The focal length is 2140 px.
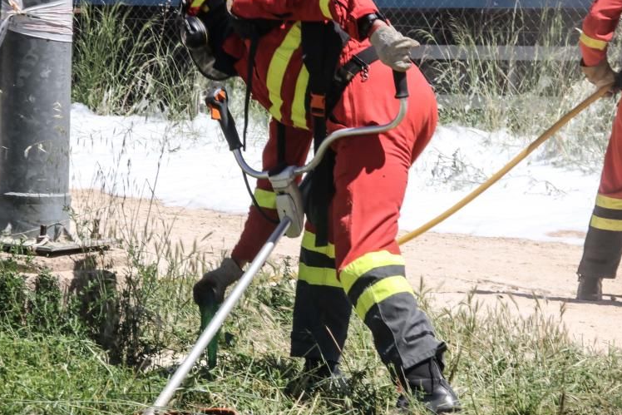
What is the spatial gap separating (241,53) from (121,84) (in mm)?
13480

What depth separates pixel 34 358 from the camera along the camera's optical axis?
7363 millimetres

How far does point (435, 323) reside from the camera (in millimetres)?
8548

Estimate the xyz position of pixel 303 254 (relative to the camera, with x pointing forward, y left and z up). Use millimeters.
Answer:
(7645, 25, -166)

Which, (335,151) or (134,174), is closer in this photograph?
(335,151)

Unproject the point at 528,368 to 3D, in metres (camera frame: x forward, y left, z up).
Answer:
(7.45, -0.76, -0.56)

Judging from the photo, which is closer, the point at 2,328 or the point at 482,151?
the point at 2,328

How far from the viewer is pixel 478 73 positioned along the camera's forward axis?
64.3ft

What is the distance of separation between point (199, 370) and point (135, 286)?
1.13m

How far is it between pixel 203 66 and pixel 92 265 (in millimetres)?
1387

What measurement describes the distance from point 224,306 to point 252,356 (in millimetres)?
1359

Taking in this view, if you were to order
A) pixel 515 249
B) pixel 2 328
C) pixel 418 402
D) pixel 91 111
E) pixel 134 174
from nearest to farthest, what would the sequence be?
pixel 418 402, pixel 2 328, pixel 515 249, pixel 134 174, pixel 91 111

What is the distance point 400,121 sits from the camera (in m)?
6.30

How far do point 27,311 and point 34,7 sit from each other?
4.33ft

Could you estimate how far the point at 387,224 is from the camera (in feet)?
21.8

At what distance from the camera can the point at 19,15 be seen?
8568 mm

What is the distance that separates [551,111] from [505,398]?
1161cm

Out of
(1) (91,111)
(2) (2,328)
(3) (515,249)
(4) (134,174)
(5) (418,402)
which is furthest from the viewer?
(1) (91,111)

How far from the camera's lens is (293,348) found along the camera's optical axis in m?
7.69

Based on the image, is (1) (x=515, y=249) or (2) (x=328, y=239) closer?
(2) (x=328, y=239)

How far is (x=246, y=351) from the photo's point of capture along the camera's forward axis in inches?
316

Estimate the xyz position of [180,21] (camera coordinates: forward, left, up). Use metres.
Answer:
(7.28, 0.44, 0.63)

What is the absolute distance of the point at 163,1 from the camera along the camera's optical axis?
2103 cm
